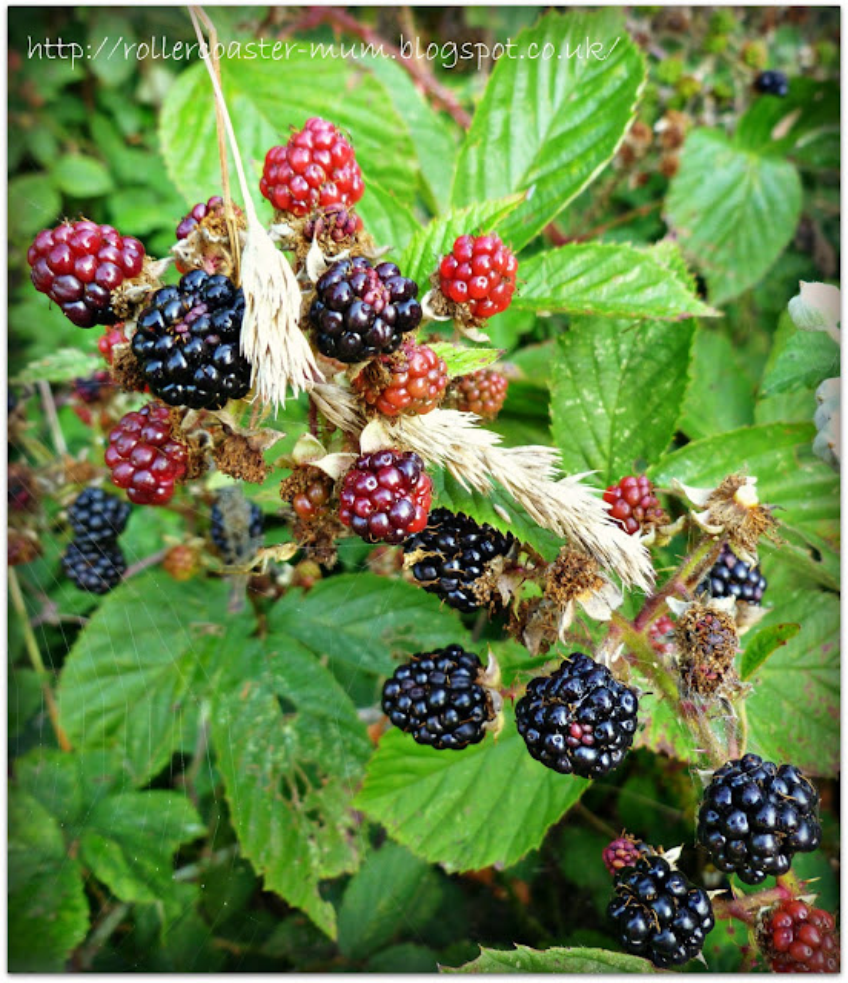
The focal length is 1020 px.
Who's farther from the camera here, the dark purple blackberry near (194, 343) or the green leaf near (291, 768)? The green leaf lies farther out.
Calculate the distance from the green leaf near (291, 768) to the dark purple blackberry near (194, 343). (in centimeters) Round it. Somewhere around 10 centimeters.
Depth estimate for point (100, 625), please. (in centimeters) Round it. Depth: 23 centimeters.
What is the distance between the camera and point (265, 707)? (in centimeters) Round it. It's 21 centimeters away.
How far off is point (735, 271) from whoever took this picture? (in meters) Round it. Close to 0.26 meters.
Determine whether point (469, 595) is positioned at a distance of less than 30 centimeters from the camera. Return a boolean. true
